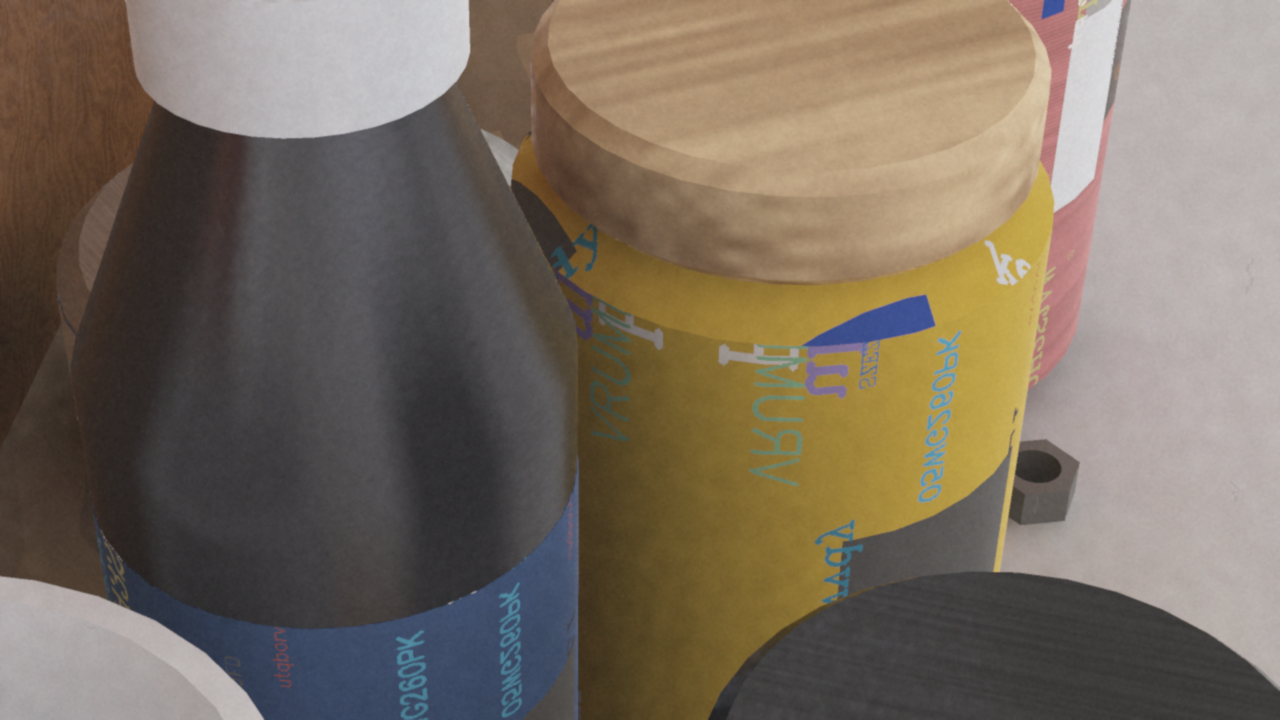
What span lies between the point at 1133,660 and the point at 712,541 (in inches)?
3.07

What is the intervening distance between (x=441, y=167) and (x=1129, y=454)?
0.21 m

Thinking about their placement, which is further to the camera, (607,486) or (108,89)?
(108,89)

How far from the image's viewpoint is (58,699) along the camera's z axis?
217mm

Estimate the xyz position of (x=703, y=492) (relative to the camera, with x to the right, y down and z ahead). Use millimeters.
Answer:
(7, 15, 270)

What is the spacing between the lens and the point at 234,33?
190 millimetres

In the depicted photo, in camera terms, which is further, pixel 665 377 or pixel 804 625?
pixel 665 377

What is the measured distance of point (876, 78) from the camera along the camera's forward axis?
10.32 inches

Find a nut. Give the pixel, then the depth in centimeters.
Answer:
(1046,486), 36.6 centimeters

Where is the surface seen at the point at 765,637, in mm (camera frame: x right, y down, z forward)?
(15, 34, 282)

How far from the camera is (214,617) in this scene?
0.719 ft

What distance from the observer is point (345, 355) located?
205 mm

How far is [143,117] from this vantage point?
0.45 meters

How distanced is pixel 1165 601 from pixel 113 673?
0.19 metres

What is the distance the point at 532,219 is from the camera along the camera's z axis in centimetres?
27.2

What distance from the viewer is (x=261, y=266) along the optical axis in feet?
0.66

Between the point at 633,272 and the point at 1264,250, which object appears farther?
the point at 1264,250

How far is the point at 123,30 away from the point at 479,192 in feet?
0.78
